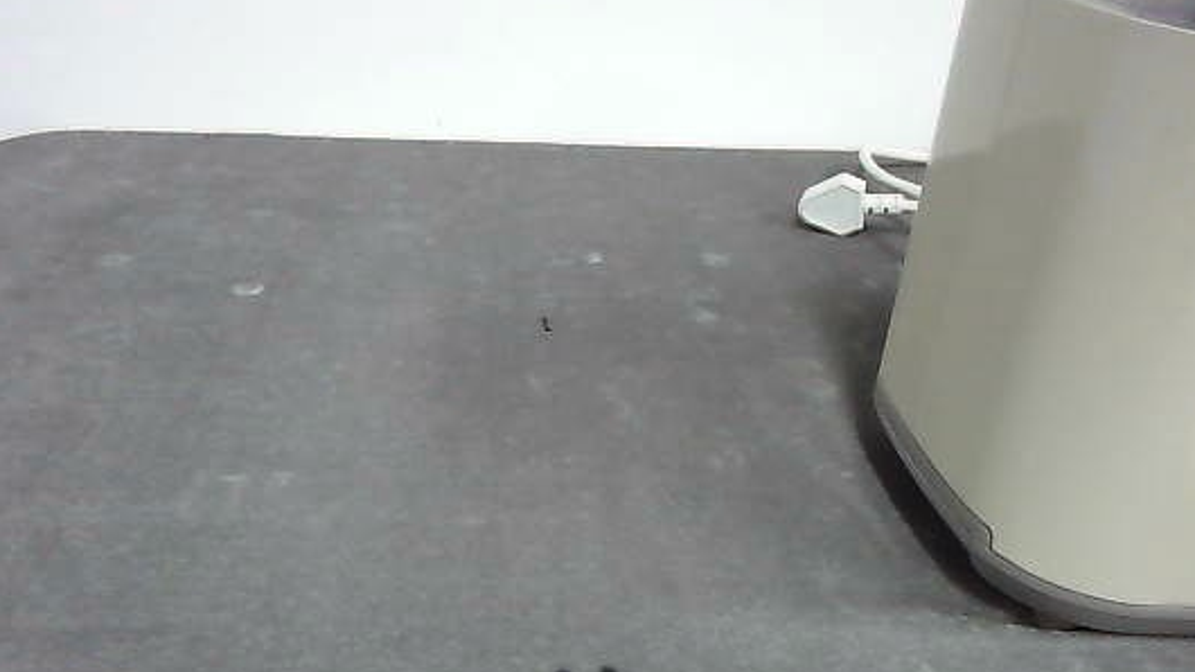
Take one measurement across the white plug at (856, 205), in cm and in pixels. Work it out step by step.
Physical size: about 3.3 cm
Edge pixels: (845, 174), (864, 227)
Apparent size = sqrt((864 - 845)^2 + (227 - 174)^2) = 56 px
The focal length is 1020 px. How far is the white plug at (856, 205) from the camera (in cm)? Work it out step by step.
Depth = focal length * physical size / apparent size = 1020 * 3.3 / 56 = 60.1 cm
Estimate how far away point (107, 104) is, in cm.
68.9
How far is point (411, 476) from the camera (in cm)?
37.1
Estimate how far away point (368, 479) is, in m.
0.37
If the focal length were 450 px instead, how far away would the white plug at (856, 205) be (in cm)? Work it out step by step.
Depth = focal length * physical size / apparent size = 450 * 3.3 / 56 = 26.5 cm
